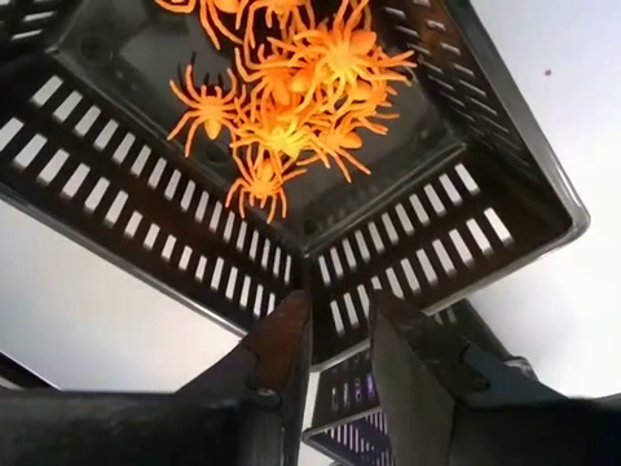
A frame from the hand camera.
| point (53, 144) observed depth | 12 cm. |
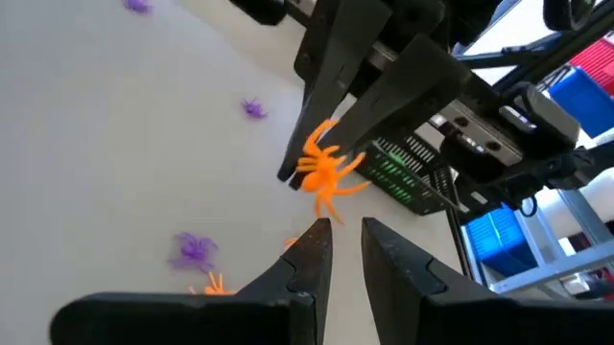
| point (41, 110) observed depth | 21 cm. |
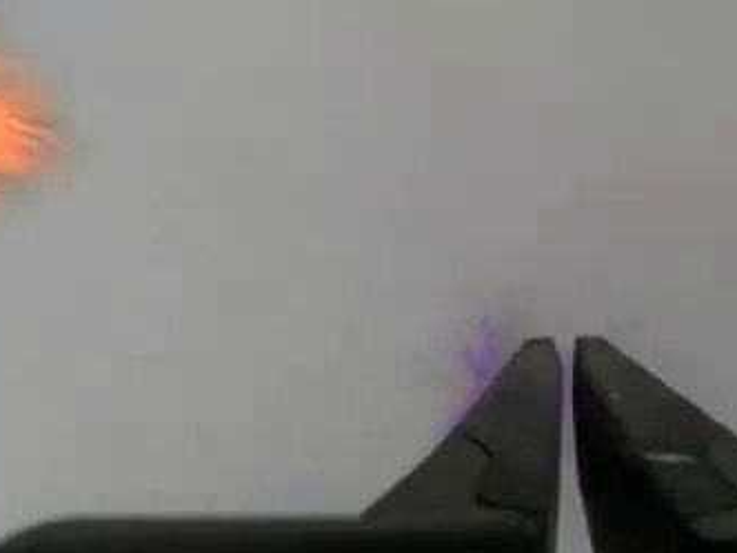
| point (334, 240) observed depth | 15 cm. |
